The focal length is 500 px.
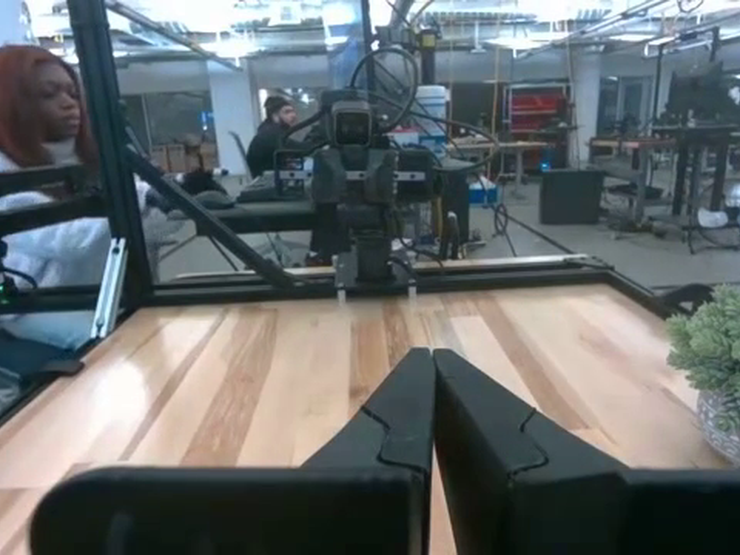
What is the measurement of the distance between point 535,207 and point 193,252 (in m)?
3.41

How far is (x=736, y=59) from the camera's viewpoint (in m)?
3.58

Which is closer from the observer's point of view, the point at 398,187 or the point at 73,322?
the point at 398,187

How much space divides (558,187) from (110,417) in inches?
151.93

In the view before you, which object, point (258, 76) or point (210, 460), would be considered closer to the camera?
point (210, 460)

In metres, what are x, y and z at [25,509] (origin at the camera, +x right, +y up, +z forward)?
(-0.244, -0.164, 0.358)

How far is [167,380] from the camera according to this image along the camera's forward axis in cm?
53.7

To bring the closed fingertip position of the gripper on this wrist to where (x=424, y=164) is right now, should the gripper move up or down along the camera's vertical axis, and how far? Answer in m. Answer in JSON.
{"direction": "up", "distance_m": 0.156}

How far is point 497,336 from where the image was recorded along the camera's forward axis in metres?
0.60

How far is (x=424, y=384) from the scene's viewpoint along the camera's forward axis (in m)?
0.09

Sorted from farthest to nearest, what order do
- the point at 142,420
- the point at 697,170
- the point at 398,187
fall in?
the point at 697,170, the point at 398,187, the point at 142,420

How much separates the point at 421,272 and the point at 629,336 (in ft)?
1.08

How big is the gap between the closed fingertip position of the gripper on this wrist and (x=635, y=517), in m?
0.07

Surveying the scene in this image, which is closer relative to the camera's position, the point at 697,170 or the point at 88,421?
the point at 88,421

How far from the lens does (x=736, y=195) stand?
12.060 ft

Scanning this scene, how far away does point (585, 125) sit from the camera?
376.0 centimetres

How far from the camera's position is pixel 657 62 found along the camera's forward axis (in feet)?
11.92

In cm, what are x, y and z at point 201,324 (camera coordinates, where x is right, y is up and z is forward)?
(-22.8, -6.4, 68.6)

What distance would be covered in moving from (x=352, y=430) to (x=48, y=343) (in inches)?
32.00

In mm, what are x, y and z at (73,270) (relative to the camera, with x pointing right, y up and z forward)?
(-506, 12, 866)

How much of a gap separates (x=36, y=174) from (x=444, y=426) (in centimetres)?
100.3

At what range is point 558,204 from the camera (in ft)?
12.64

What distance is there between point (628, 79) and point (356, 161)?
3909mm

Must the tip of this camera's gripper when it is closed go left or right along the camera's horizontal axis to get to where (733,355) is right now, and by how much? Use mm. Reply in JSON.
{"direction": "right", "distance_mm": 227}

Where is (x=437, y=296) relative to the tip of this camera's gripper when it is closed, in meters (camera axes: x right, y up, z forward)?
(0.088, -0.010, 0.650)

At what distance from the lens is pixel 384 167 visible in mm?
580

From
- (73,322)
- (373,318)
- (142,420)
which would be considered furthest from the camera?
(73,322)
